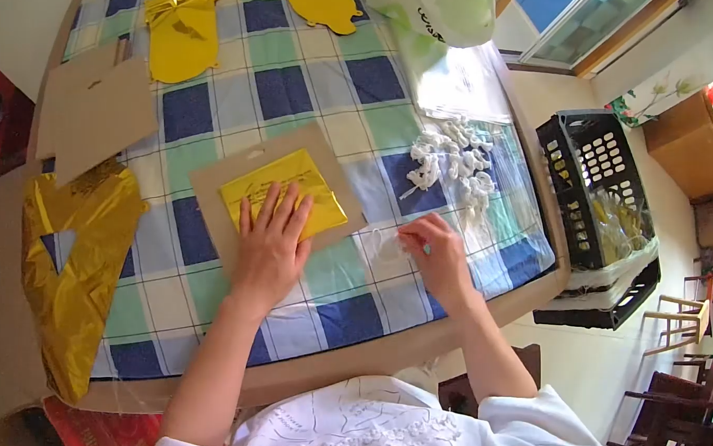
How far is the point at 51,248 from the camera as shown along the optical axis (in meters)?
0.309

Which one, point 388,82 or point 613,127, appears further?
point 613,127

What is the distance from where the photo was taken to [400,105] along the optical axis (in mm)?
468

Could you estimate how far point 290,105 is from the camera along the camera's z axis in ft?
1.423

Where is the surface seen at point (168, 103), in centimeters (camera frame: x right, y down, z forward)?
(-27.4, -17.9, 39.3)

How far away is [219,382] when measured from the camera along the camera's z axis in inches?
11.85

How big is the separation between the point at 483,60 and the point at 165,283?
674 millimetres

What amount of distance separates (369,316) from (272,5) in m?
0.533

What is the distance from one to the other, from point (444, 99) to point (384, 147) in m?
0.150

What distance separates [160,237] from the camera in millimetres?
357

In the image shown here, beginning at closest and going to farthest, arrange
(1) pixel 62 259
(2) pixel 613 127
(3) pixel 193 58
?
(1) pixel 62 259, (3) pixel 193 58, (2) pixel 613 127

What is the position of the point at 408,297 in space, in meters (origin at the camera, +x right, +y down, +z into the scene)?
(0.070, 0.098, 0.419)

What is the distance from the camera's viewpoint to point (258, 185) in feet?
1.304

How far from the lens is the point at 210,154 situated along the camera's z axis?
1.294ft

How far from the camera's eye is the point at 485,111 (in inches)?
20.55

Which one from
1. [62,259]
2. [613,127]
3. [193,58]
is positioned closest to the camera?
[62,259]

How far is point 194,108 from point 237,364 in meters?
0.353

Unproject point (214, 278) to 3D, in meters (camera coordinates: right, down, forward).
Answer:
(-0.175, 0.069, 0.366)

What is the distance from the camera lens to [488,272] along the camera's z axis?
447 mm

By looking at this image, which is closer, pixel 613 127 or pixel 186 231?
pixel 186 231

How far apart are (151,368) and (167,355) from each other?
0.032 meters

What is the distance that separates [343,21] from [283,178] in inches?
12.16

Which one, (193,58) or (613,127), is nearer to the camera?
(193,58)
